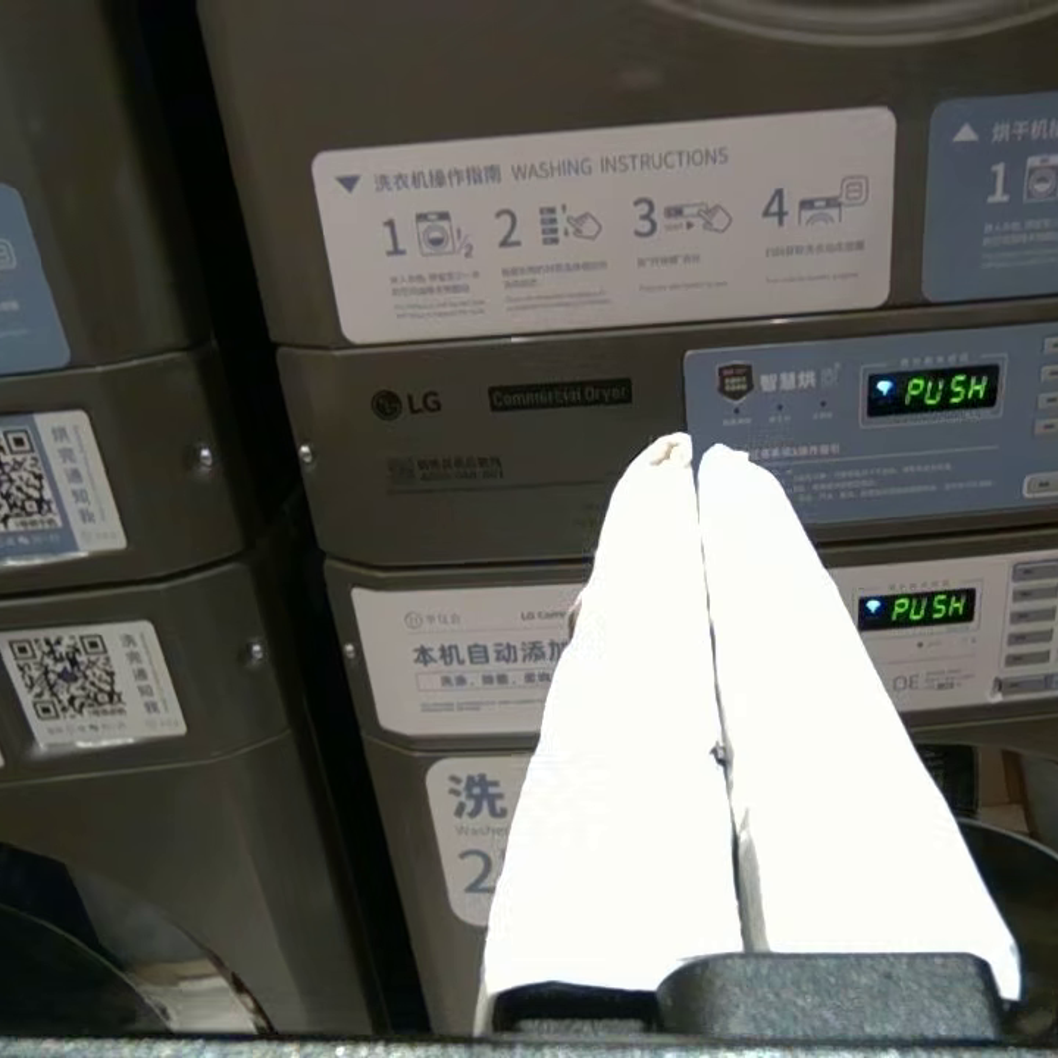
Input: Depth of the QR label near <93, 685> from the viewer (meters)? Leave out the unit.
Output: 0.604
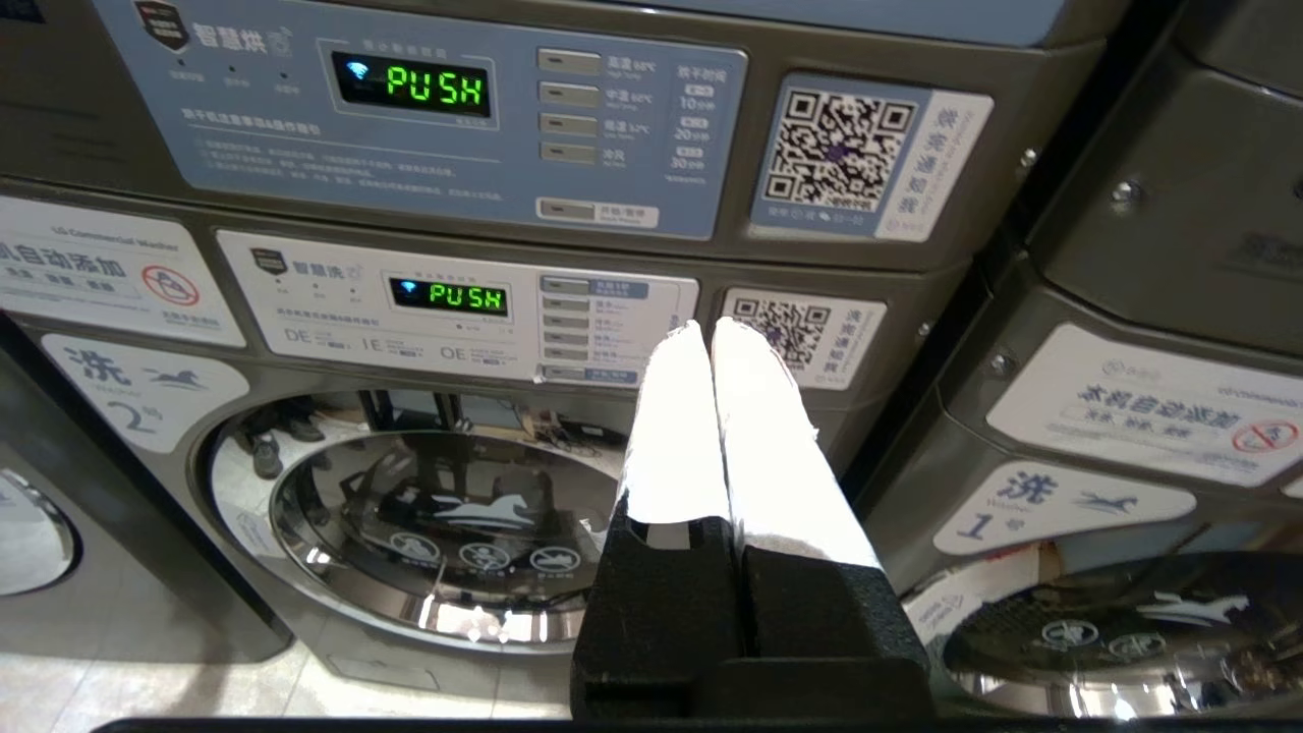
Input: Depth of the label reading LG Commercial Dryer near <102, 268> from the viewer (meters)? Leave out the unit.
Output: 0.409
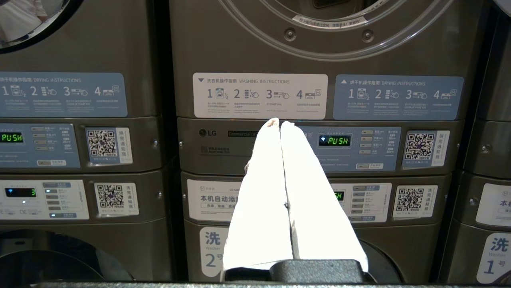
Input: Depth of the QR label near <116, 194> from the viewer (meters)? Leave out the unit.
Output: 0.630
